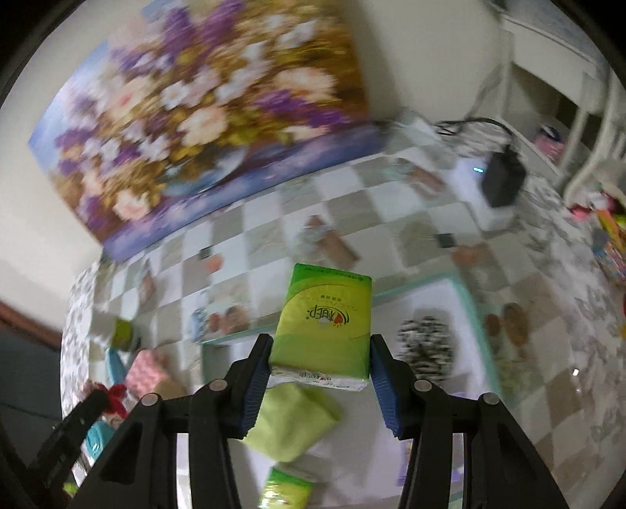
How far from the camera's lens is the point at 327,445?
0.671ft

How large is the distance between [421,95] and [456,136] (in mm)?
112

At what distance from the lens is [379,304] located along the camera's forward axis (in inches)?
9.91

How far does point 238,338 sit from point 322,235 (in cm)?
16.6

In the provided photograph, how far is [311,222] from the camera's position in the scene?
322mm

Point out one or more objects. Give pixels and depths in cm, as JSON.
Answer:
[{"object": "green tissue pack", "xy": [324, 320], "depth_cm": 10.8}, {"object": "black adapter", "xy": [502, 180], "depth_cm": 19.6}, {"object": "green cloth", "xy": [294, 422], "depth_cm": 20.4}]

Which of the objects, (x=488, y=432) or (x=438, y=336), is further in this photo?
(x=438, y=336)

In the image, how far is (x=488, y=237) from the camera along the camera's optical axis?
0.26m

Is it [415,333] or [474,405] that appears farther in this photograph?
[415,333]

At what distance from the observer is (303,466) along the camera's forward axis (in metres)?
0.20

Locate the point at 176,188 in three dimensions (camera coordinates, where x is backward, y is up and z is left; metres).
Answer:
(-0.339, 0.148, 0.240)

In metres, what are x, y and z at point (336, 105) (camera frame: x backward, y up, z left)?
(-0.290, 0.252, -0.028)

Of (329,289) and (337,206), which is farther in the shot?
(337,206)

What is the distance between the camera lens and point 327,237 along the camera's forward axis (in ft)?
1.01

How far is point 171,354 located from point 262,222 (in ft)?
0.80

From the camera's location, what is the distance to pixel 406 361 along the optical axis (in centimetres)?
20.2

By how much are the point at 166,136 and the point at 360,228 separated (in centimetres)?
32.6

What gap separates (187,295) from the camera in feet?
1.08
